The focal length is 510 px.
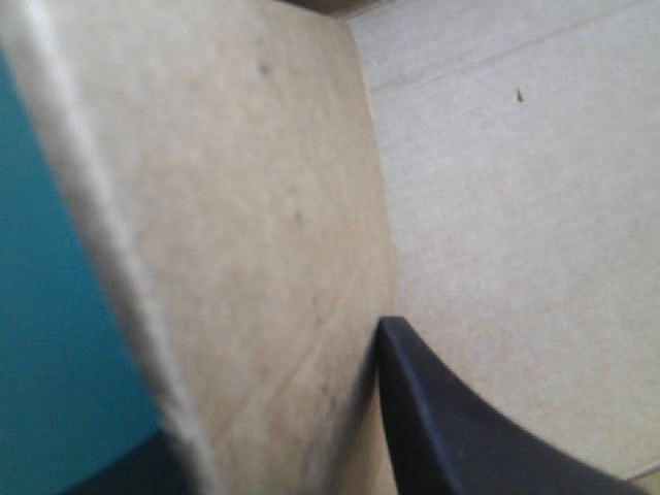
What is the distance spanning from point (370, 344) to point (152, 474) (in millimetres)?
71

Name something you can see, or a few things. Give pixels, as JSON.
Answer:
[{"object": "tray floor", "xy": [517, 186]}, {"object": "cover", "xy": [258, 206]}]

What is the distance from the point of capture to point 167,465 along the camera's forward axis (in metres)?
0.064

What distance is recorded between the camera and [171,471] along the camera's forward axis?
2.46 inches

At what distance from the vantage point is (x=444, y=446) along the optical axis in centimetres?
6.8

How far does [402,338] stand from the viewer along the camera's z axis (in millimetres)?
103

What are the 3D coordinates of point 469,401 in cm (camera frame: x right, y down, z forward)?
(2.3, 2.8, 8.1)

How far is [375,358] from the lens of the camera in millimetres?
129

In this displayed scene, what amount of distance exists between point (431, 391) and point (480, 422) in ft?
0.034

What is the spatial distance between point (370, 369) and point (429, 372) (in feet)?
0.113

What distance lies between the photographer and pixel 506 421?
0.076 m

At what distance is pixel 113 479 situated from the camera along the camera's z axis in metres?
0.062

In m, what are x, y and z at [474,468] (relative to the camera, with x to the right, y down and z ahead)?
(0.018, 0.030, 0.062)

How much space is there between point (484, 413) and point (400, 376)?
1.8 centimetres

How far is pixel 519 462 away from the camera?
0.063 m
